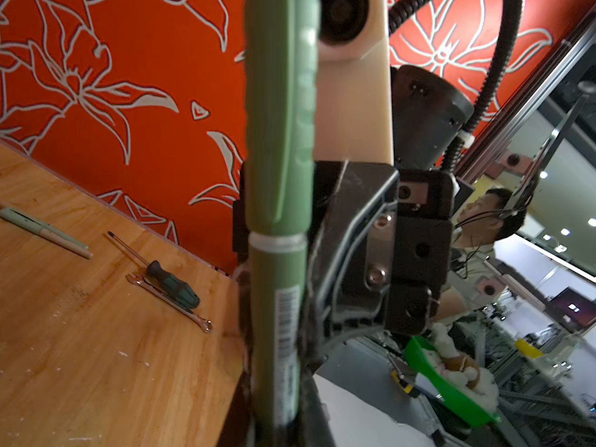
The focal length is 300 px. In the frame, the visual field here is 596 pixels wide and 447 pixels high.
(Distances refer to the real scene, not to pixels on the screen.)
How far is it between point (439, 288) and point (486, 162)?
723 mm

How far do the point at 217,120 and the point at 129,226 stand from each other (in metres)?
0.283

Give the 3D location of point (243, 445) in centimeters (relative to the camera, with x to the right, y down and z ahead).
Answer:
(-1.2, 4.5, 6.7)

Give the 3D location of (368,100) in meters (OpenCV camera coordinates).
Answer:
(0.029, -0.049, 0.132)

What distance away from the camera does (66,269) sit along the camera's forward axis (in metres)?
0.419

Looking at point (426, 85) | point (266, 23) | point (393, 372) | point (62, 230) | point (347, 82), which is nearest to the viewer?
point (266, 23)

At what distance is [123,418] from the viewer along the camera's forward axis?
0.326 m

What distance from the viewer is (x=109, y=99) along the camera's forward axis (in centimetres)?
60.5

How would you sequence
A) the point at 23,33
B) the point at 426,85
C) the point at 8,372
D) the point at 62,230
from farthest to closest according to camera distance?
the point at 23,33 → the point at 62,230 → the point at 8,372 → the point at 426,85

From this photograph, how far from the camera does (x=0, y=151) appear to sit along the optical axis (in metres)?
0.510

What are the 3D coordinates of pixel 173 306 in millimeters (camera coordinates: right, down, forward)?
(-215, 132, 506)

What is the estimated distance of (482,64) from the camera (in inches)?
27.11

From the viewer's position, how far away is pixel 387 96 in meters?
0.133

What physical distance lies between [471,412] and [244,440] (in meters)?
1.455

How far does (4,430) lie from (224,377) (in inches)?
10.39

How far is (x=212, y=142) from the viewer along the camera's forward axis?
668 millimetres

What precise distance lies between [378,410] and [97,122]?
2.756 feet

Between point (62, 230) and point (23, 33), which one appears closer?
point (62, 230)

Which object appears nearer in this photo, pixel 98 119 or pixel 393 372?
pixel 98 119

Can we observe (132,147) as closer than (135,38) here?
No

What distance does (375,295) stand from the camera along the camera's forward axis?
123 millimetres

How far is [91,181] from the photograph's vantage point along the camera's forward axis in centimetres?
65.9

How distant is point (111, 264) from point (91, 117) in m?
0.338
